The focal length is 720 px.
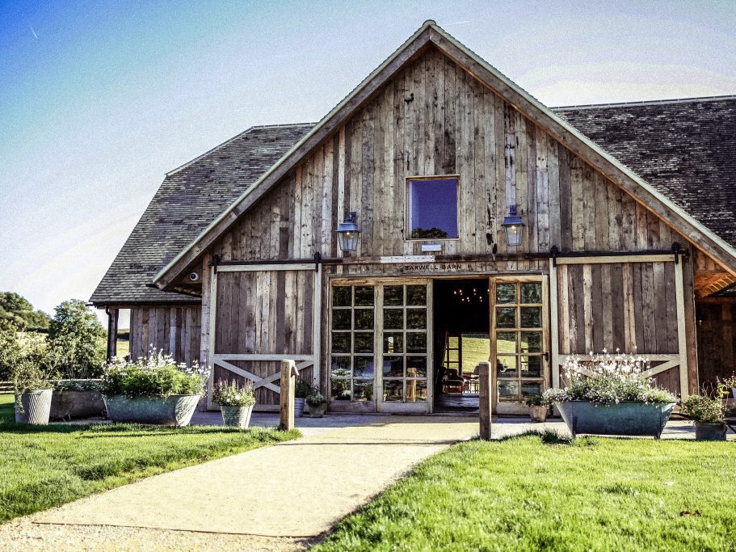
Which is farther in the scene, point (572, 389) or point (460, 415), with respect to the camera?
point (460, 415)

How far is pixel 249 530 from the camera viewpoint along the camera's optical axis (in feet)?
14.8

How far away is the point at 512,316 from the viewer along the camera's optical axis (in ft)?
38.4

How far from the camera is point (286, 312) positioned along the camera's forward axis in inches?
487

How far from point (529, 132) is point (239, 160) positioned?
28.8 feet

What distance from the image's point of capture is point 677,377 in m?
10.7

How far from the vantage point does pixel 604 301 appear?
11204mm

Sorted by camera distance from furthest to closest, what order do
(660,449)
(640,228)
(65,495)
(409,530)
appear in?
(640,228) → (660,449) → (65,495) → (409,530)

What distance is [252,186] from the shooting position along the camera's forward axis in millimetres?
12259

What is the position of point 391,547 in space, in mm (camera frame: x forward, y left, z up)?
(3843, -125, -1450)

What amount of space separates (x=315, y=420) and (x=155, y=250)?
7.32m

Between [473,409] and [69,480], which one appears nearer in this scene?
[69,480]

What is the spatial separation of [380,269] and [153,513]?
767 centimetres

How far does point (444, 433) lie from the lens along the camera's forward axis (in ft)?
30.1

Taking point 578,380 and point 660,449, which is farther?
point 578,380

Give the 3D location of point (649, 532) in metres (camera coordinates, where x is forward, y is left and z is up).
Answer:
(4.19, -1.64, -1.49)

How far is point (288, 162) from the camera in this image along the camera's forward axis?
12.3 meters

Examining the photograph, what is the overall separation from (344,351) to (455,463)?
20.5 ft

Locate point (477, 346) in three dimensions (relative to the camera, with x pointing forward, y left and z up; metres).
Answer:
(32.09, -4.87, -3.14)

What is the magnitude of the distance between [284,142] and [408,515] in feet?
49.8

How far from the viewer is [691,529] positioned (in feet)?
13.8

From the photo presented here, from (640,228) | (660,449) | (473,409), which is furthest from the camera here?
(473,409)

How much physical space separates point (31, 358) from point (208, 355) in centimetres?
288
